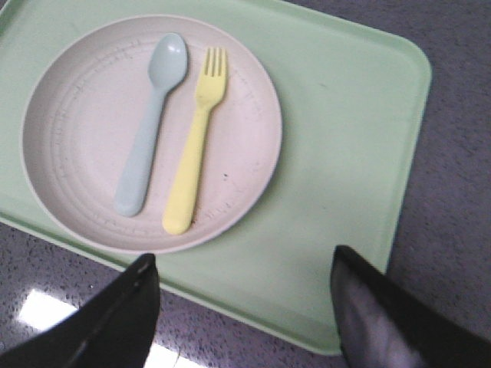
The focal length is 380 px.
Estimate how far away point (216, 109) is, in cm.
32.0
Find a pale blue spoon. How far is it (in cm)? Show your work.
Pixel: (167, 68)
Edge pixels: (120, 213), (178, 35)
Size in the image = sqrt((178 - 120)^2 + (213 - 35)^2) = 187 px
Real size: about 15.9 cm
Depth = focal length * real size / size in the image = 380 * 15.9 / 187 = 32.3 cm
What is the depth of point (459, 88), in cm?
33.4
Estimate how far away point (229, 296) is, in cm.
27.6
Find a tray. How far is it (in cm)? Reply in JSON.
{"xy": [351, 82], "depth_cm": 33.2}
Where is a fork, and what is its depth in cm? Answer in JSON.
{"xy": [212, 80], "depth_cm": 32.4}
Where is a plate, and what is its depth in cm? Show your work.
Pixel: (86, 107)
Edge pixels: (22, 134), (281, 134)
Size in the image = 281 - 22 = 259 px
Real size: about 19.5 cm
Depth = focal length * real size / size in the image = 380 * 19.5 / 259 = 28.6 cm
